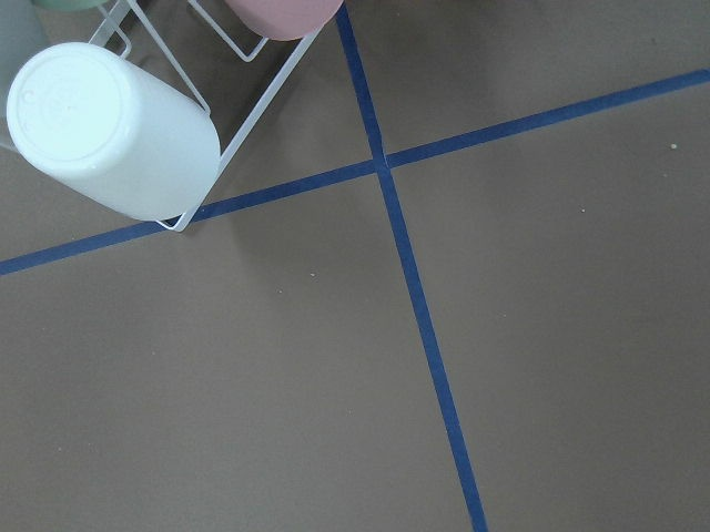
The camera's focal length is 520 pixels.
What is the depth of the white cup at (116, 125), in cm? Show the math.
True size ≈ 6.0 cm
Edge pixels: (80, 192), (146, 73)
Size in pixels = sqrt((146 - 80)^2 + (192 - 73)^2) = 136 px
Distance = focal length * true size / size in pixels = 520 * 6.0 / 136 = 22.9 cm
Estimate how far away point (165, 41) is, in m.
0.375
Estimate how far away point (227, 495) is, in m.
0.363
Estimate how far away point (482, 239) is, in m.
0.359
